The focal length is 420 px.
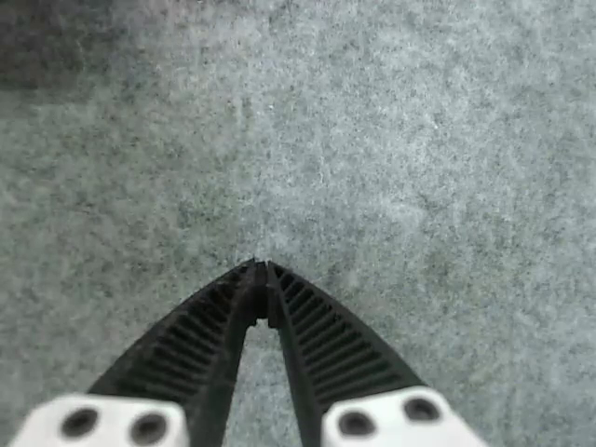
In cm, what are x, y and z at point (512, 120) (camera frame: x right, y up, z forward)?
(7.4, 3.3, 14.3)

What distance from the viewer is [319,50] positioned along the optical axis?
0.14 metres

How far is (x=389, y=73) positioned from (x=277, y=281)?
0.08 metres

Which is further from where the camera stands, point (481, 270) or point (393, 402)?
point (481, 270)

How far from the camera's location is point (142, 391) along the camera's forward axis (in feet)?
0.26

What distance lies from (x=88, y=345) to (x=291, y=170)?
8.7 centimetres

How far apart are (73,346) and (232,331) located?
72mm

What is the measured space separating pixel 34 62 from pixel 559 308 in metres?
0.19

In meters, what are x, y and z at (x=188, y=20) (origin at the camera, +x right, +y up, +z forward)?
(-0.036, 0.068, 0.146)

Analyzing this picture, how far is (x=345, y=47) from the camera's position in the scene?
145mm

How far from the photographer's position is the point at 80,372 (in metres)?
0.14

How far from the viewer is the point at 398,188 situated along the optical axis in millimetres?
142

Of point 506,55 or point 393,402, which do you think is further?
point 506,55

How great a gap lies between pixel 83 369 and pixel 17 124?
0.09 metres

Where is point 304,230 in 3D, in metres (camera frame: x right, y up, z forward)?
(0.004, -0.004, 0.141)

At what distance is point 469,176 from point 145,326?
118 mm

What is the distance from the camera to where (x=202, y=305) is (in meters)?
0.10

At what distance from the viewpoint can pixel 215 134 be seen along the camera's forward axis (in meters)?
0.14

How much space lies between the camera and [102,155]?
5.62 inches

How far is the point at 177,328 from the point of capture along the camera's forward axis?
9.5cm
